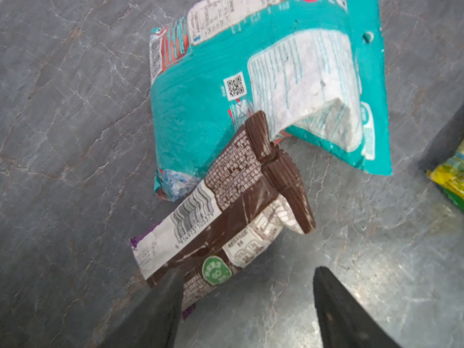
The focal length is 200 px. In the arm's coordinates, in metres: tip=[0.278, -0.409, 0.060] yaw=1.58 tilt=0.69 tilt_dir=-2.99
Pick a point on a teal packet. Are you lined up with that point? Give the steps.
Teal packet: at (202, 93)
Spot straight below the gripper: (250, 261)
Error right in the picture ≈ -0.023 m
Error up in the picture ≈ 0.095 m
Picture right, in the arm's axes = (cos(yaw), sin(yaw)) = (cos(1.58), sin(1.58)) = (-0.009, 1.000)
Picture up, in the arm's axes = (-sin(yaw), cos(yaw)) = (-1.000, -0.009)
Move = error right × picture right + error up × picture up = -0.023 × (-0.009, 1.000) + 0.095 × (-1.000, -0.009) = (-0.095, -0.024) m
Target = tip + move = (0.278, -0.409) + (-0.095, -0.024) = (0.183, -0.433) m
Length of the move = √((-0.095)² + (-0.024)²) = 0.098 m
Lined up (within 0.02 m)? 0.098 ≥ 0.02, so no
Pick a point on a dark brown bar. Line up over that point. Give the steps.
Dark brown bar: at (234, 201)
Spot straight below the gripper: (250, 261)
Error right in the picture ≈ -0.003 m
Error up in the picture ≈ 0.035 m
Picture right, in the arm's axes = (cos(yaw), sin(yaw)) = (cos(1.58), sin(1.58)) = (-0.009, 1.000)
Picture up, in the arm's axes = (-sin(yaw), cos(yaw)) = (-1.000, -0.009)
Move = error right × picture right + error up × picture up = -0.003 × (-0.009, 1.000) + 0.035 × (-1.000, -0.009) = (-0.035, -0.003) m
Target = tip + move = (0.278, -0.409) + (-0.035, -0.003) = (0.243, -0.412) m
Length of the move = √((-0.035)² + (-0.003)²) = 0.035 m
Lined up before moving (within 0.02 m)? 0.035 ≥ 0.02, so no
